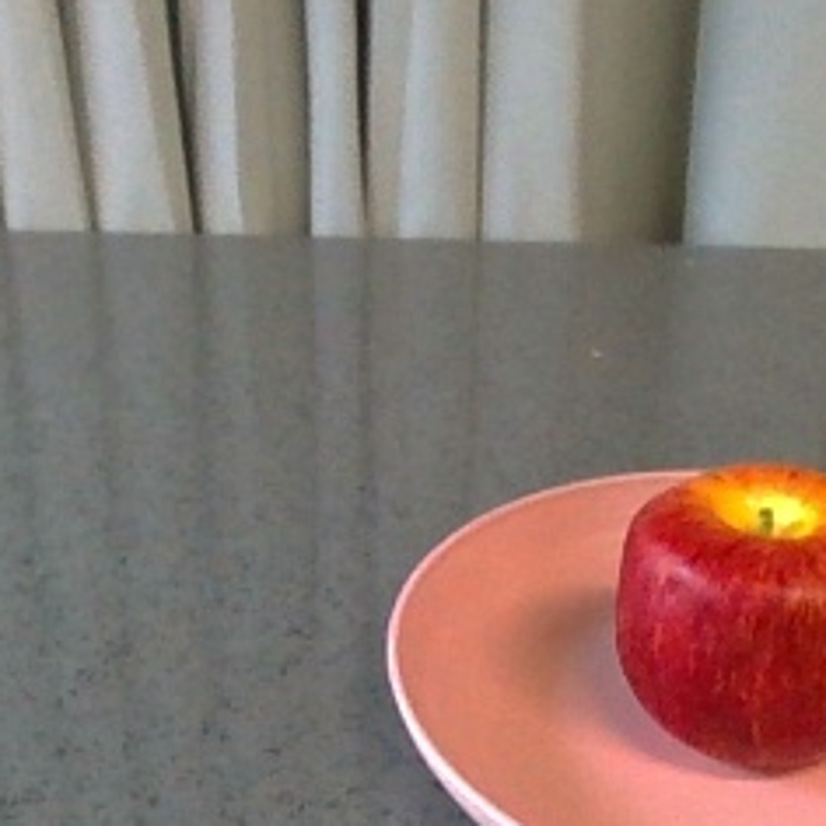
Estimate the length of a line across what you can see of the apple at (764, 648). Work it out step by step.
Physical size ≈ 7.4 cm
Opposite edges: (764, 463), (764, 771)
Apparent size = 771 - 463 = 308 px
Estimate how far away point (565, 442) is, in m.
0.518
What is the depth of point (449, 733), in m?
0.332
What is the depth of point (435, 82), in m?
0.677
